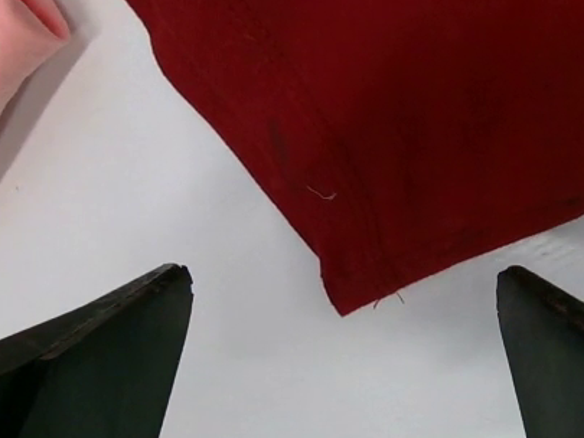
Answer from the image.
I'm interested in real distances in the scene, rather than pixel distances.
est. distance point <229, 10> to point <348, 401> = 148 millimetres
depth at point <348, 401> = 221 millimetres
point <237, 264> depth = 214 millimetres
deeper object, point <229, 10> vs point <160, 316> = point <229, 10>
